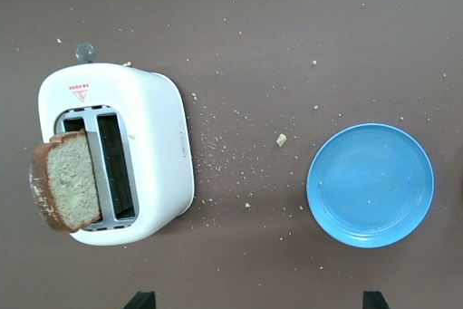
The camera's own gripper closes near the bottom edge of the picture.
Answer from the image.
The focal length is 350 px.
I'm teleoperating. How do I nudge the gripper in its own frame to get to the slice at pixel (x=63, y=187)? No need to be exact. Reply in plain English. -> In the end effector's own frame, reaching the slice at pixel (x=63, y=187) takes a move of 22 centimetres to the left, 2 centimetres up and 21 centimetres forward.
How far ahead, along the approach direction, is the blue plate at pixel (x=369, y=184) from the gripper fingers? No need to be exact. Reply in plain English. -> The gripper's remaining advance to be level with the blue plate at pixel (x=369, y=184) is 40 centimetres.
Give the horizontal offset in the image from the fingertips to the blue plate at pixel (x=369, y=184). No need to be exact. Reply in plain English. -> To be in line with the blue plate at pixel (x=369, y=184), the fingertips should slide 15 centimetres to the right.
